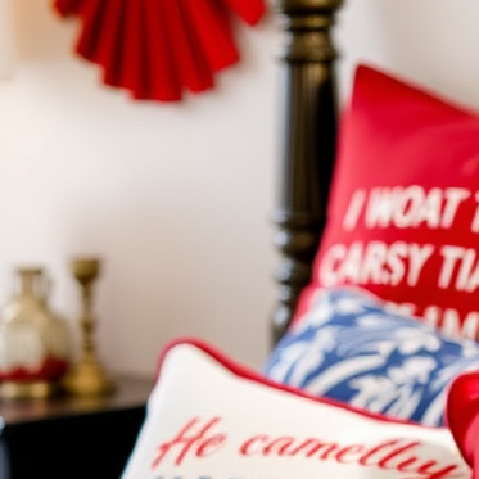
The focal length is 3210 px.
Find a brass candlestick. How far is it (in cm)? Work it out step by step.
Location: (87, 337)
Edges: (85, 256), (89, 396)
Span in the image = √((89 − 85)² + (396 − 256)²) = 140 px
Physical span ≈ 17.1 cm
Depth = focal length × physical span / span in the image = 3210 × 17.1 / 140 = 392.1 cm
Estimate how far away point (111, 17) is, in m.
4.012
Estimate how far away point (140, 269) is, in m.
4.087
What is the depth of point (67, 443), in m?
3.778
